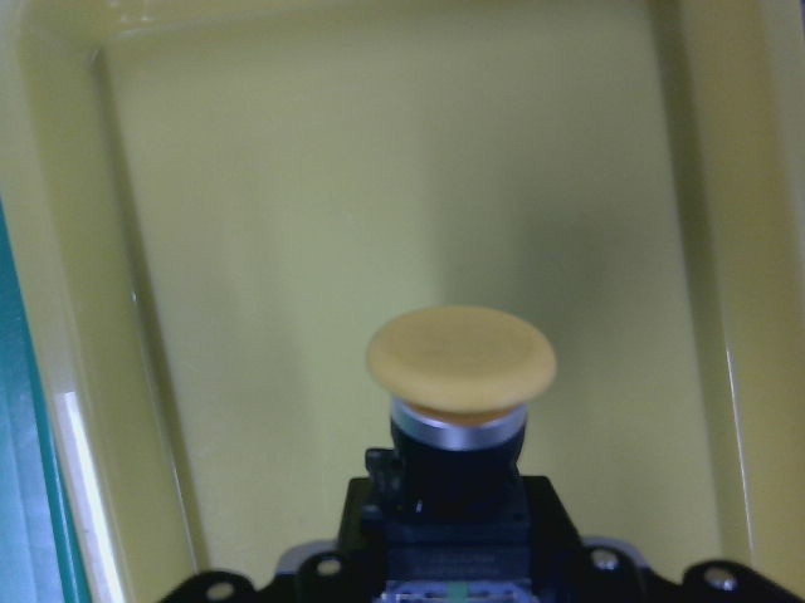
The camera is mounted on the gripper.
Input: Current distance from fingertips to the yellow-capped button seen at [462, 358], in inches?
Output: 2.1 in.
